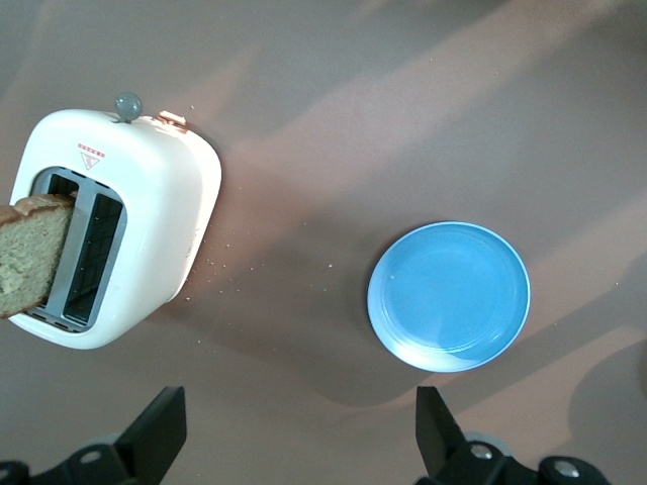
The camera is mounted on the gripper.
- Which side of the frame, right or left, holds the toaster?
- Left.
- Poking the toaster so it moves toward the image's vertical centre line: right or left side?
- Left.
- For a narrow frame that holds only half the photo, right or left, which half should go in so the blue plate at (x=450, y=287) is excluded?
- Left.
